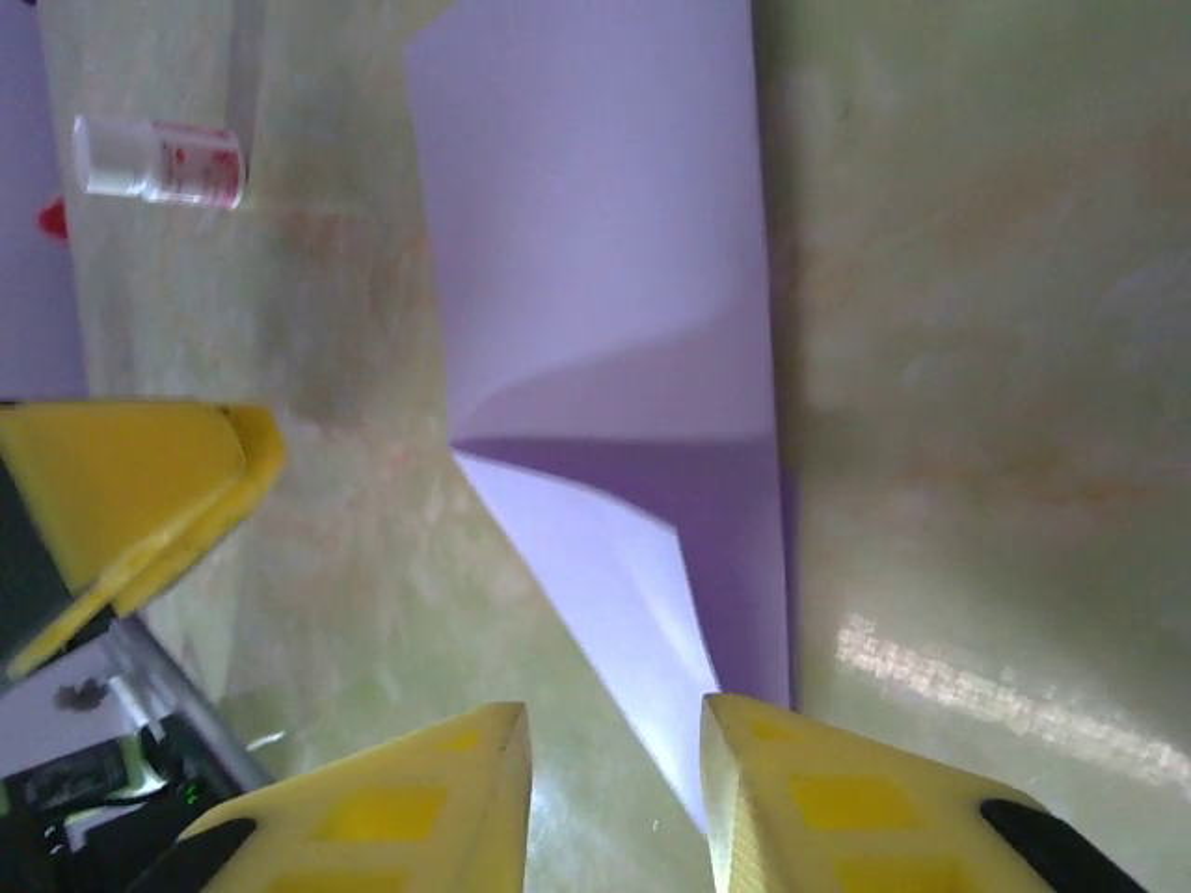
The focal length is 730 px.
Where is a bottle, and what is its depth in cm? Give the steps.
Location: (162, 162)
Endpoints: (155, 202), (161, 124)
Span in the image = √((161 - 155)² + (202 - 124)²) = 78 px
Physical span ≈ 2.8 cm
Distance = focal length × physical span / span in the image = 730 × 2.8 / 78 = 26.2 cm
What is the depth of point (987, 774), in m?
0.112
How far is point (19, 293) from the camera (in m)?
0.560
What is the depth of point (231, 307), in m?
0.312
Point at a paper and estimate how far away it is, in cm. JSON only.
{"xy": [588, 153], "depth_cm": 15.2}
